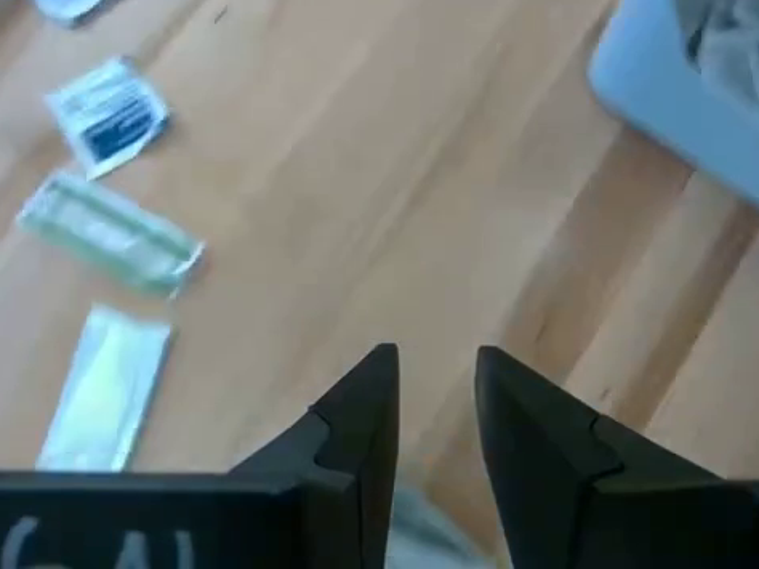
Q1. If you cropped rows off the top of the photo one at a time, which of the pale green strip or the white oblong wrapper would disappear first?
A1. the pale green strip

Q2. A horizontal line sweeps down the photo from the top edge. Which of the white oblong wrapper or the pale green strip does it touch first?
A2. the pale green strip

